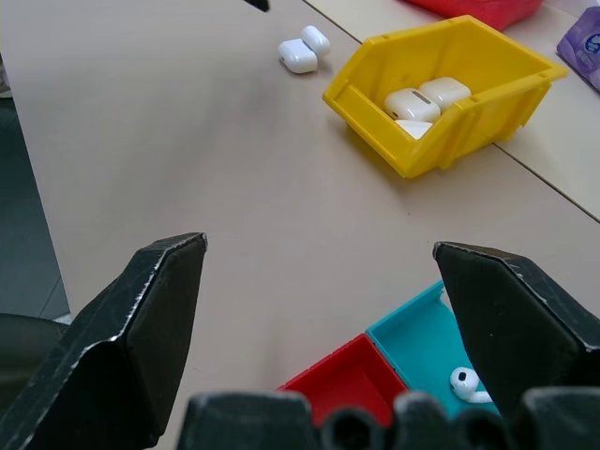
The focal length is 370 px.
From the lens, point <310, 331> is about 21.7 centimeters away.
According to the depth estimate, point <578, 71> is 44.1 centimeters from the camera.
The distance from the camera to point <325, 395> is 18.9 centimeters.
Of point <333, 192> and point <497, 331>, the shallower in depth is point <497, 331>.
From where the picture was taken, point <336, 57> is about 41.9 centimeters away.
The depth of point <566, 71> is 30.6 centimeters.
